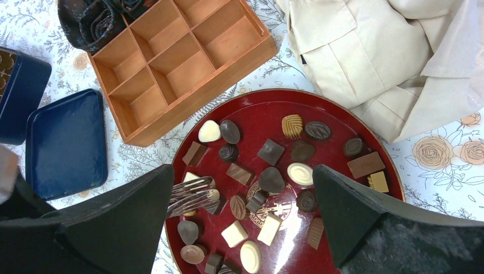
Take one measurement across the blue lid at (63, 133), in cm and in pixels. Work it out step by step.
Actual span ≈ 19.0 cm
Endpoints: (61, 98), (68, 195)
Span in the image = √((68 − 61)² + (195 − 98)²) = 97 px
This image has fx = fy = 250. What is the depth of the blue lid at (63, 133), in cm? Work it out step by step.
Distance from the camera = focal length × actual span / span in the image = 250 × 19.0 / 97 = 49.0 cm
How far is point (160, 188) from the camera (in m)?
0.13
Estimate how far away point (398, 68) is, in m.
0.28
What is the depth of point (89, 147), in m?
0.44
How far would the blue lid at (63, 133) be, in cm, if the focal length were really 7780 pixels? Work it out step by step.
Distance from the camera = focal length × actual span / span in the image = 7780 × 19.0 / 97 = 1523.9 cm
